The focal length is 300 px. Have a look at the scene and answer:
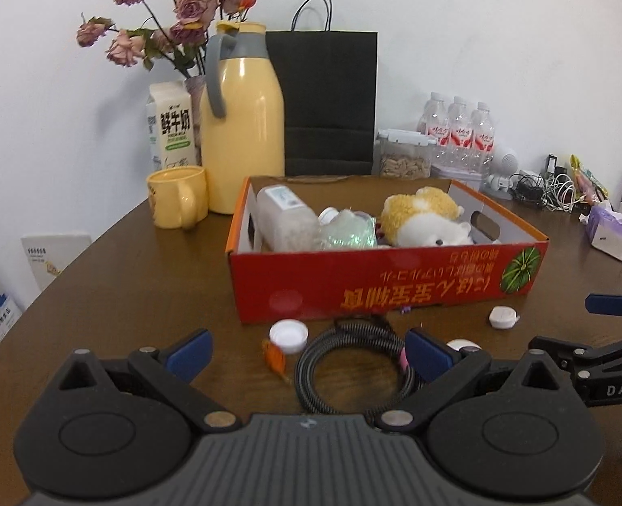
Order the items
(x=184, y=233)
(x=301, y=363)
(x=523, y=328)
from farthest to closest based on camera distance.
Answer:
1. (x=184, y=233)
2. (x=523, y=328)
3. (x=301, y=363)

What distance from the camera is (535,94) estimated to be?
22.25 inches

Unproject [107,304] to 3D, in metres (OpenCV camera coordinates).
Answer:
(-0.214, 0.054, 0.263)

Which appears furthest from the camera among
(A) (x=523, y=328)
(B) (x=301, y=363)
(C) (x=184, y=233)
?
(C) (x=184, y=233)

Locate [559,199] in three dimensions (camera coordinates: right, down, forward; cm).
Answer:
(67.4, -14.8, 60.5)

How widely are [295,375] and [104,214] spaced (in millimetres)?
837

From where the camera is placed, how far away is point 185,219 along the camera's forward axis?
1.270ft

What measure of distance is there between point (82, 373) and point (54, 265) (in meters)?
1.140

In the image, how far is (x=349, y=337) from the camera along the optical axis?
0.730 feet

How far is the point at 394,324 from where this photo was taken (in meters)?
0.252

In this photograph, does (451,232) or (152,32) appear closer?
(451,232)

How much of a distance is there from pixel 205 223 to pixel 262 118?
18.2cm

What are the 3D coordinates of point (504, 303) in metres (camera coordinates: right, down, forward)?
(0.209, 0.054, 0.275)

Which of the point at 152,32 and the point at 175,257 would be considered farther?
the point at 152,32

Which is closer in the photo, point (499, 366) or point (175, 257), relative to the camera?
point (499, 366)

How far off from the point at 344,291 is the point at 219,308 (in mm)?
118

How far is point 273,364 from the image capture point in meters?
0.204

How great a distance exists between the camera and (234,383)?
0.196 meters

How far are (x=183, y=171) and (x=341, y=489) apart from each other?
51.4 cm

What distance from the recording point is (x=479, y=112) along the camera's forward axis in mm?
588

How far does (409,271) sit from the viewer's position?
0.239m

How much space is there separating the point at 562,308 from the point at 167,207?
54.5 cm

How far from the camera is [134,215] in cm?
47.7
